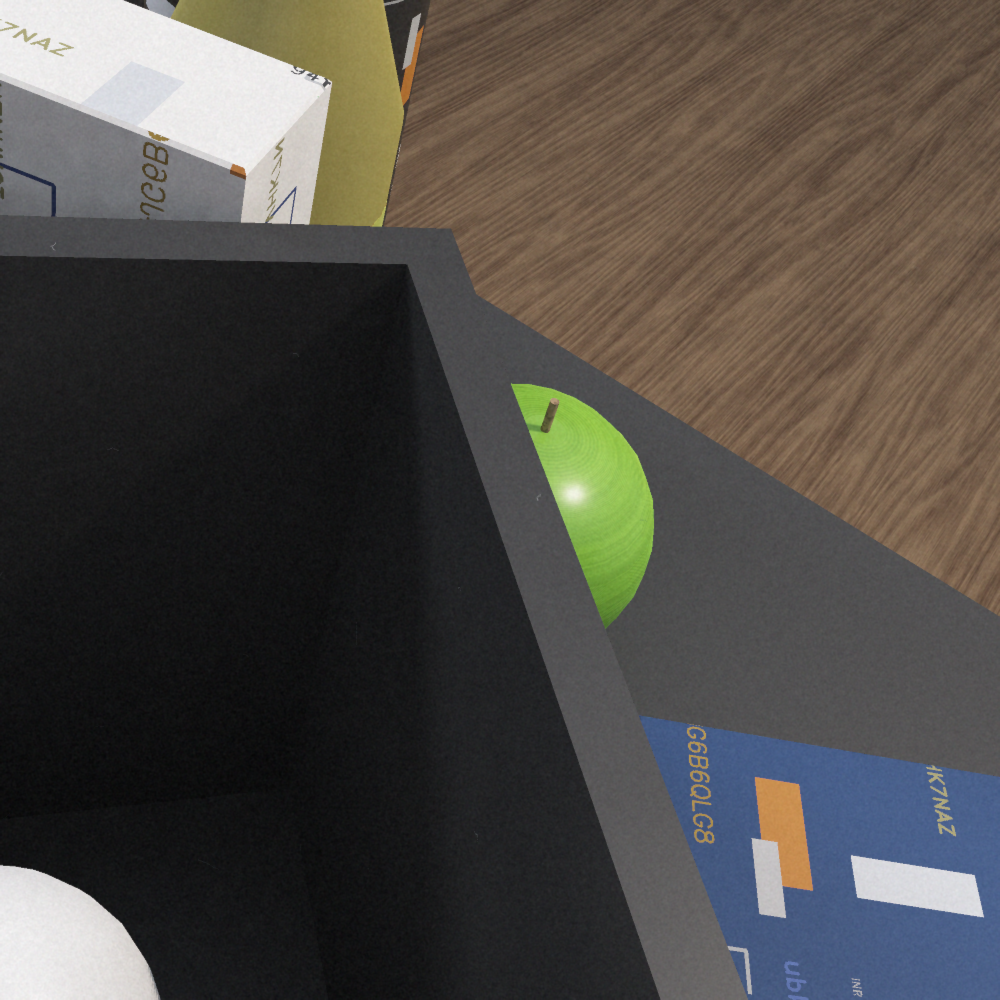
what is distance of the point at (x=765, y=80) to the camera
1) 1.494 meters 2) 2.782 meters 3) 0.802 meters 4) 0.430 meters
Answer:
2
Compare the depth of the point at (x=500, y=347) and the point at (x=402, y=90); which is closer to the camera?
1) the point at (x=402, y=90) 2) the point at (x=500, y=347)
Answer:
1
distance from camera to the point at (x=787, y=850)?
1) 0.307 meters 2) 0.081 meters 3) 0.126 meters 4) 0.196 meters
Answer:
1
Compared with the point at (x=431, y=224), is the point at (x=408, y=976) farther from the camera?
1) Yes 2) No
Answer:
2
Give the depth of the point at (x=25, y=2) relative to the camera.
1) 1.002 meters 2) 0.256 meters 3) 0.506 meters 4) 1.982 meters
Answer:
2
